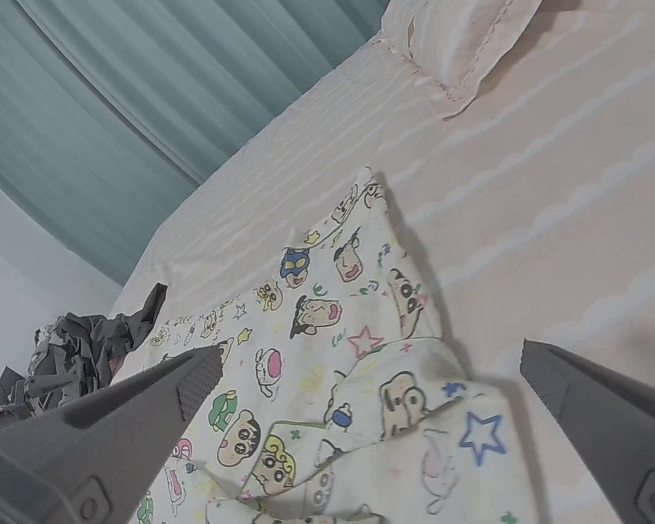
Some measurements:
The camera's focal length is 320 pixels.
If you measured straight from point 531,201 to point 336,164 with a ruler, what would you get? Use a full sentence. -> The real-world distance between point 531,201 and point 336,164 is approximately 33.7 cm.
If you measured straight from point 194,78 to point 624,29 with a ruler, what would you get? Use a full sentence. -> The real-world distance between point 194,78 and point 624,29 is approximately 171.6 cm.
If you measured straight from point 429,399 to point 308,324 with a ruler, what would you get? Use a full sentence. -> The real-world distance between point 429,399 and point 308,324 is approximately 16.1 cm.
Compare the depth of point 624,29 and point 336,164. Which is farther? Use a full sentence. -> Comparing point 624,29 with point 336,164, the object at greater depth is point 336,164.
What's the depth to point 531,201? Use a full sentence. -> By my estimate, point 531,201 is 20.5 cm from the camera.
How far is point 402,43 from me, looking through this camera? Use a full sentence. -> Along the camera's viewing axis, point 402,43 is 50.7 cm out.
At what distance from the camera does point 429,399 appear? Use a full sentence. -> From the lens, point 429,399 is about 16.1 cm away.
